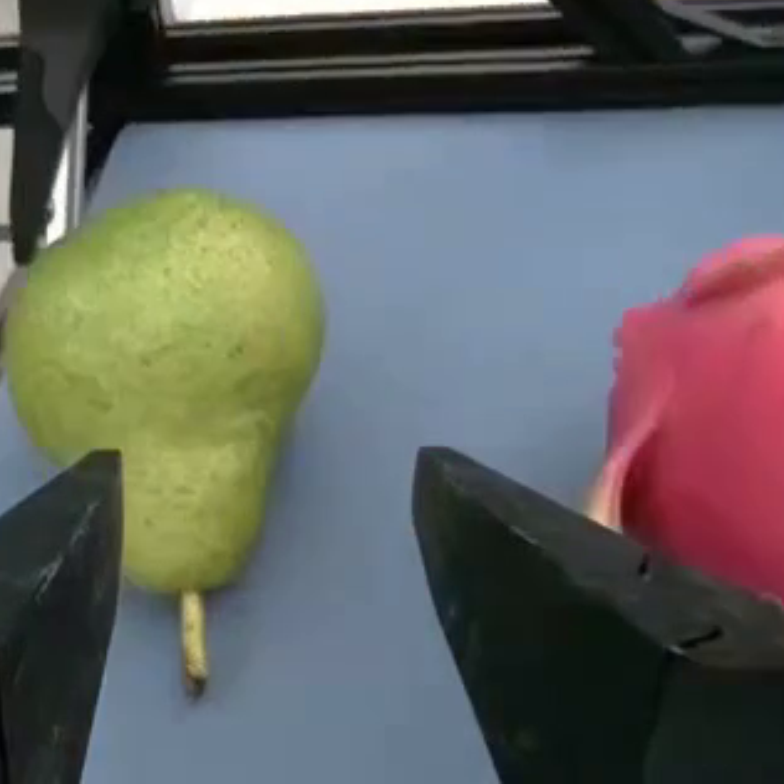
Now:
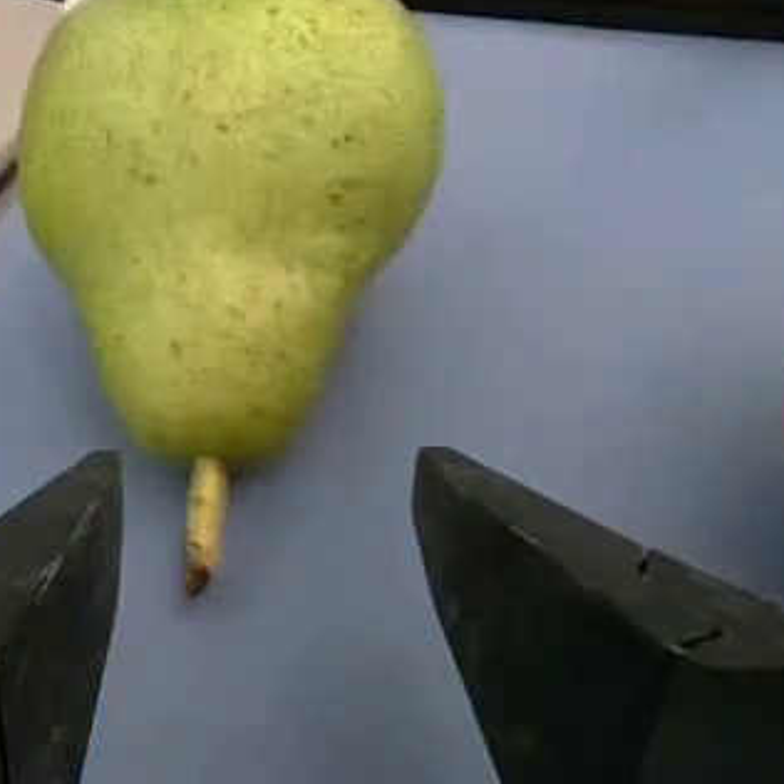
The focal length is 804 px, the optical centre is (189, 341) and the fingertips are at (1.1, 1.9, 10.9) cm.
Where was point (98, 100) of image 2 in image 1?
[55, 354]
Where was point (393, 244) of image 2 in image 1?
[298, 406]
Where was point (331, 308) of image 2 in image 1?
[256, 464]
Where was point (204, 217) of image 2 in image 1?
[149, 426]
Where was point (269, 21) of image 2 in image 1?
[165, 279]
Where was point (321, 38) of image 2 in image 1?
[205, 283]
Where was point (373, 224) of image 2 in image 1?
[275, 397]
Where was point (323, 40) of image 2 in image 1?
[207, 284]
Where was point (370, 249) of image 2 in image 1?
[279, 412]
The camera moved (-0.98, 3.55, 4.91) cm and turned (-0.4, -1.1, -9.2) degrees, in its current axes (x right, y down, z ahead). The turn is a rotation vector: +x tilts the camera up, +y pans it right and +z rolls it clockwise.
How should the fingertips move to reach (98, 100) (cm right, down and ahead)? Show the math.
In image 1: (55, 354)
Lens distortion: small
Corrected for the turn = (55, 354) rotated by (0.4, 1.1, 9.2) degrees = (71, 328)
Parallax in y = 328 - 100 = 228 px
Pixels from centre = 328 - 341 = -13 px
Depth = (focal length × move down - pixels from centre × move ahead) / parallax = (804 × 3.55 - (-13) × 4.91) / 228 = (2854.2 - (-63.83)) / 228 = 2918.03 / 228 = 12.8 cm
Right of the camera = (x - centre x) × depth / focal length = (98 - 189) × 12.8 / 804 = -1.4 cm
Down from the camera = (y - centre y) × depth / focal length = (100 - 341) × 12.8 / 804 = -3.8 cm
From the fingertips = (right, down, depth) - fingertips = (-1.4, -3.8, 12.8) - (1.1, 1.9, 10.9) = (-2.5, -5.7, 1.9) cm
Would closing now pinch that exact spot? no
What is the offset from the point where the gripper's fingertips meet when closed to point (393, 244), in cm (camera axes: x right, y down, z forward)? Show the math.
In image 1: (298, 406)
Lens distortion: small
Corrected for the turn = (298, 406) rotated by (0.4, 1.1, 9.2) degrees = (302, 418)
Parallax in y = 418 - 244 = 174 px
Pixels from centre = 418 - 341 = 77 px
Depth = (focal length × move down - pixels from centre × move ahead) / parallax = (804 × 3.55 - 77 × 4.91) / 174 = (2854.2 - 378.07) / 174 = 2476.13 / 174 = 14.2 cm
Right of the camera = (x - centre x) × depth / focal length = (393 - 189) × 14.2 / 804 = 3.6 cm
Down from the camera = (y - centre y) × depth / focal length = (244 - 341) × 14.2 / 804 = -1.7 cm
From the fingertips = (right, down, depth) - fingertips = (3.6, -1.7, 14.2) - (1.1, 1.9, 10.9) = (2.5, -3.6, 3.3) cm
Would closing now pinch that exact spot? no
